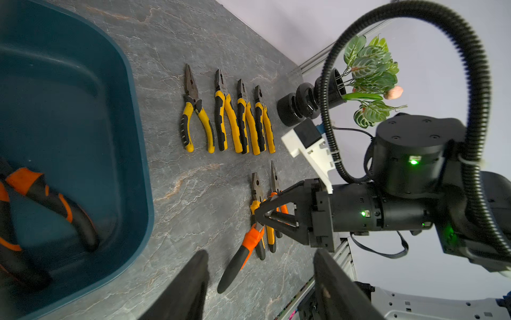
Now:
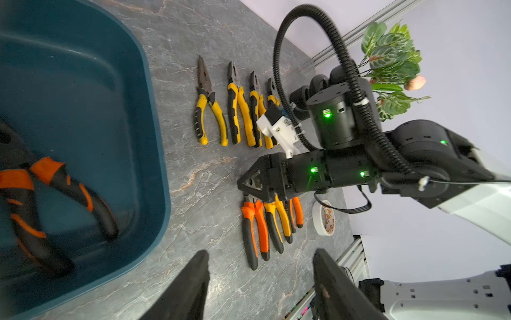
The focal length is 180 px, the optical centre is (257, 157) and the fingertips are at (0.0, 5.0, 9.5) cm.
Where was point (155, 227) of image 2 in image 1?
[138, 236]
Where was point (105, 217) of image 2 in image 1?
[85, 228]
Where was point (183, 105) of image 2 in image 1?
[169, 113]
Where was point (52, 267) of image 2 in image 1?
[27, 281]
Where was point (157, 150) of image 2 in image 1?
[141, 160]
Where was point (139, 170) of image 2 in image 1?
[123, 179]
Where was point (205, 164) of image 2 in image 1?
[191, 171]
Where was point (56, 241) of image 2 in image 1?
[32, 253]
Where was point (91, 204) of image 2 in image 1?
[70, 215]
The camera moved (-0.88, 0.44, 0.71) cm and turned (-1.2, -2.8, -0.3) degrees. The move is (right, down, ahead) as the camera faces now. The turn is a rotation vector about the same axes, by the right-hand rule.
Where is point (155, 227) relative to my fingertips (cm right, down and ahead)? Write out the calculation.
In image 1: (138, 236)
Lens distortion: small
With the camera's turn undone = (138, 236) rotated by (1.2, 2.8, 0.3) degrees = (151, 229)
Shift in x = 151 - 155 = -4 px, too small to triangulate
Estimated depth ≈ 18.9 cm
Right of the camera ≈ -10.8 cm
Down from the camera ≈ 6.9 cm
Offset = (right, down, depth) - fingertips = (-10.8, 6.9, 18.9) - (0.0, 5.0, 9.5) = (-10.8, 1.9, 9.4) cm
Would closing now pinch that exact spot? no
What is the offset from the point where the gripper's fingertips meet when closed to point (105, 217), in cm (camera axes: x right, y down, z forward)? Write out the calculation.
In image 1: (85, 228)
Lens distortion: small
With the camera's turn undone = (85, 228) rotated by (1.2, 2.8, 0.3) degrees = (102, 220)
Shift in x = 102 - 105 = -3 px, too small to triangulate
Estimated depth ≈ 18.5 cm
Right of the camera ≈ -15.8 cm
Down from the camera ≈ 5.8 cm
Offset = (right, down, depth) - fingertips = (-15.8, 5.8, 18.5) - (0.0, 5.0, 9.5) = (-15.8, 0.8, 9.0) cm
Would closing now pinch that exact spot? no
